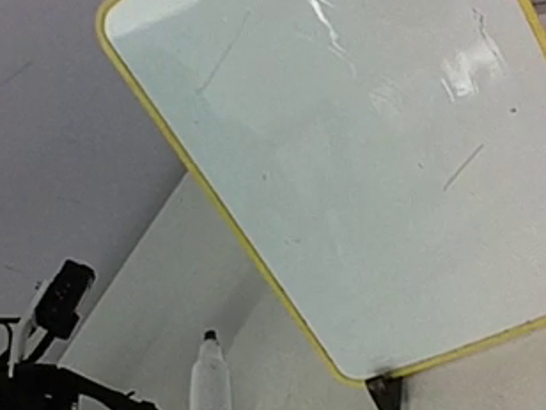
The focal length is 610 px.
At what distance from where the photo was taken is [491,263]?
0.350 metres

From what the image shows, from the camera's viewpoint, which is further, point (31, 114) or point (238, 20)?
point (31, 114)

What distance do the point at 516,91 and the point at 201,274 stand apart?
42.6 centimetres

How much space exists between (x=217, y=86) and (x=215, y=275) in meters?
0.331

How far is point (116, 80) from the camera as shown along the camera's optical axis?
0.782 metres

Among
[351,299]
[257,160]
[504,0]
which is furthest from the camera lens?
[351,299]

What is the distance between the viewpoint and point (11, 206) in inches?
27.66

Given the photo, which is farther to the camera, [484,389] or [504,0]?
[484,389]

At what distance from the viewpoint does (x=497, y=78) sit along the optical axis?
0.989 feet

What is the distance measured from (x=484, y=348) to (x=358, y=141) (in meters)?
0.171

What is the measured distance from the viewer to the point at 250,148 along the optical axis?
0.344 m

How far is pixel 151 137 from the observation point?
0.823 meters

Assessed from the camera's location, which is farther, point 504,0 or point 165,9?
point 165,9

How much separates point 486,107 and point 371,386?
19.7cm

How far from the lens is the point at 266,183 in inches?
13.84

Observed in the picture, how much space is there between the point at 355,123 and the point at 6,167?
51.8 centimetres

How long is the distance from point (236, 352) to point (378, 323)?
0.192 meters

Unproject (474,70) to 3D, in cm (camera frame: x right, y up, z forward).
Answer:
(10.5, 7.0, 30.3)

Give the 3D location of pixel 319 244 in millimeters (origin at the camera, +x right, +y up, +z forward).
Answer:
(28, -23, 365)

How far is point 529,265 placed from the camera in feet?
1.131

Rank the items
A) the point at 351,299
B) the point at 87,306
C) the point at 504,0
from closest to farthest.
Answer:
the point at 504,0 < the point at 351,299 < the point at 87,306

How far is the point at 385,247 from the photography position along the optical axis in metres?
0.359

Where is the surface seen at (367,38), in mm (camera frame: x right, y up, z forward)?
(50, 86, 309)
